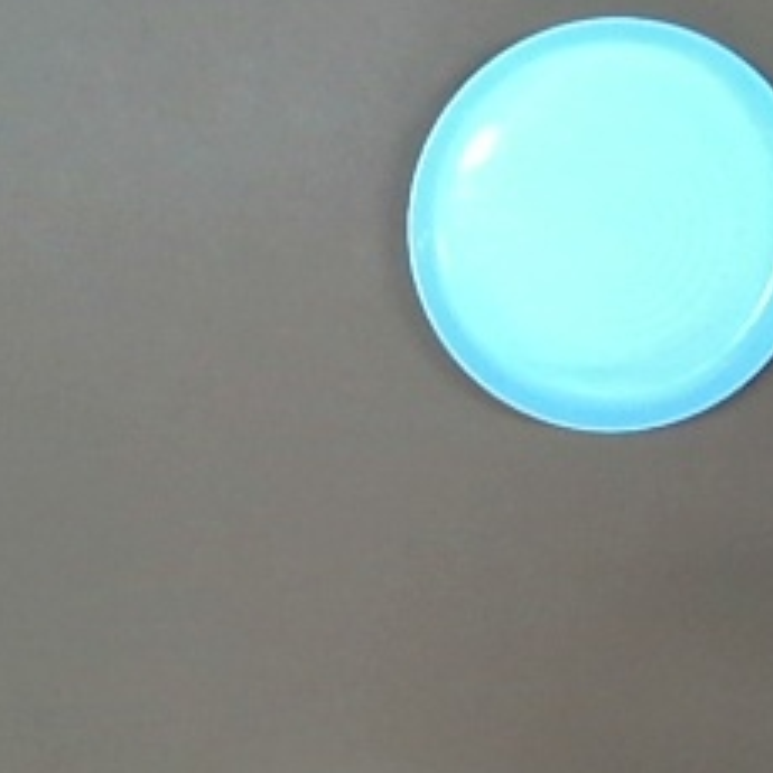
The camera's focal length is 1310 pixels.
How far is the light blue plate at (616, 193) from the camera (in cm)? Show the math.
Physical size ~ 18.7 cm
Edge pixels: (467, 373), (761, 78)
Size in the image = sqrt((761 - 467)**2 + (373 - 78)**2) = 416 px
Distance from the camera = focal length * physical size / size in the image = 1310 * 18.7 / 416 = 58.9 cm
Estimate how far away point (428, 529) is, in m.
0.637
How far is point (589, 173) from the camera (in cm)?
59.5
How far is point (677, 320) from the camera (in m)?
0.604
